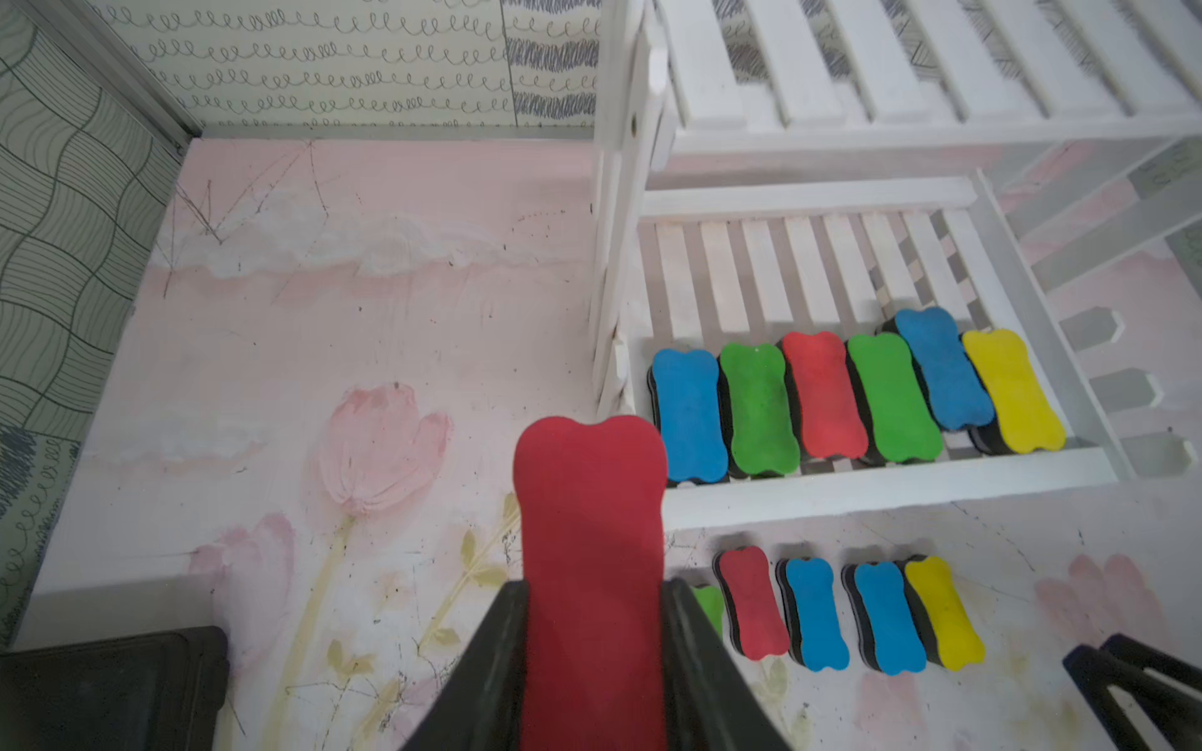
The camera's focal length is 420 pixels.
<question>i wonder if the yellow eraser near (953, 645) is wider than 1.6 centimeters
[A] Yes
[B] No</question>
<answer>[A] Yes</answer>
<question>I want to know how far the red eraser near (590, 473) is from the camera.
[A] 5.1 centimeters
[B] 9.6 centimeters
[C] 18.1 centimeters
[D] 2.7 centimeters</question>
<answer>[B] 9.6 centimeters</answer>
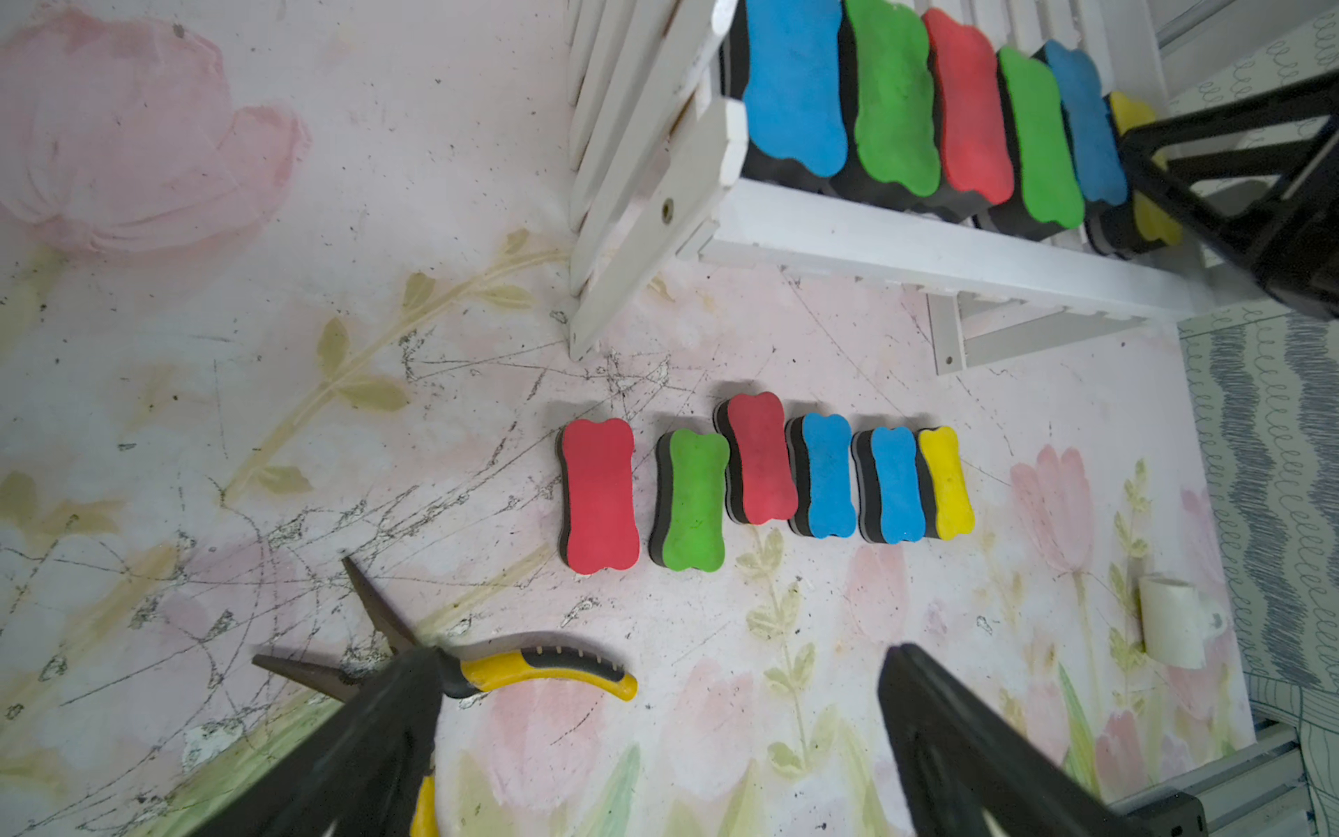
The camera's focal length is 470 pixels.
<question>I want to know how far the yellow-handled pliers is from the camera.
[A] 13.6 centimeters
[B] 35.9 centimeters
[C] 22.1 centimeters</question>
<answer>[C] 22.1 centimeters</answer>
